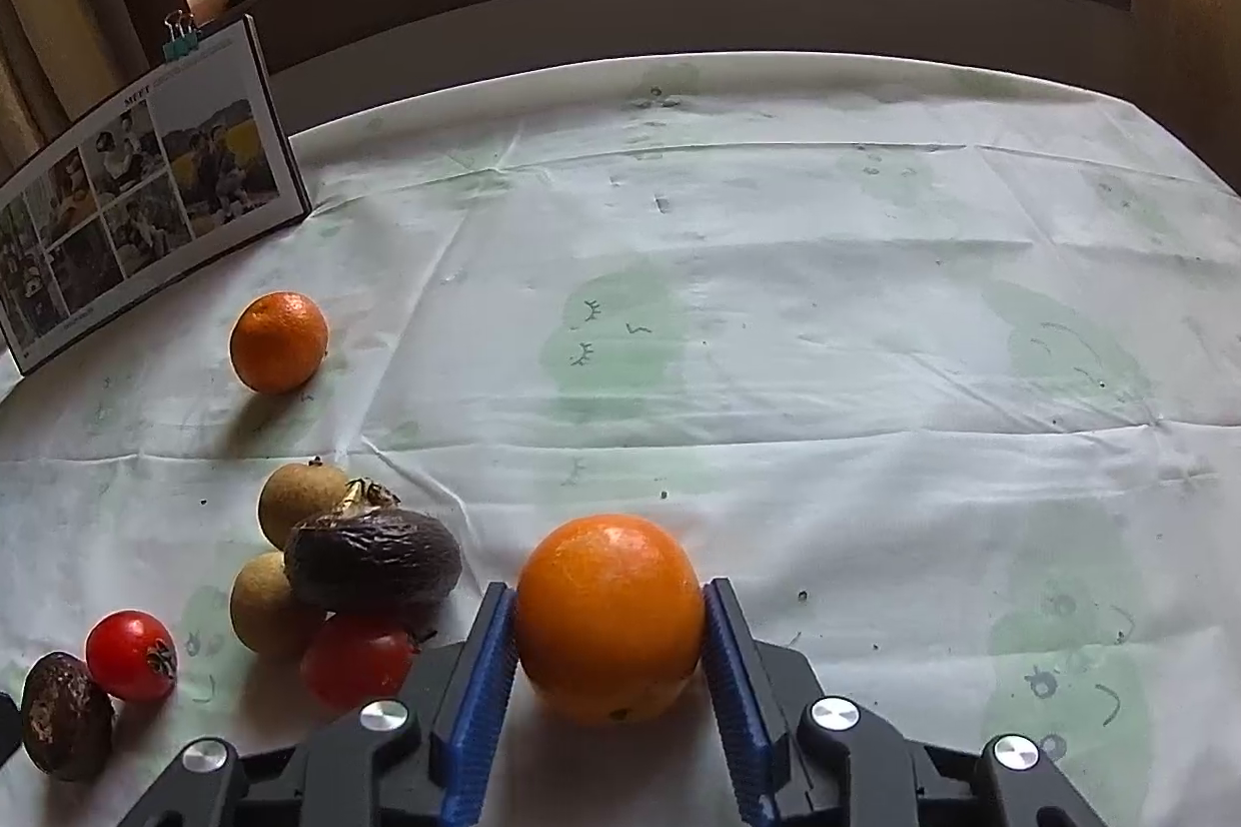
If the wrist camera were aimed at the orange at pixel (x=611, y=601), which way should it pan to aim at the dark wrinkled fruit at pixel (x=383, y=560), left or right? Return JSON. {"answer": "left"}
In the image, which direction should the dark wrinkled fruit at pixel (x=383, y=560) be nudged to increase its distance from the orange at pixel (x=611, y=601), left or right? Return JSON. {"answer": "left"}
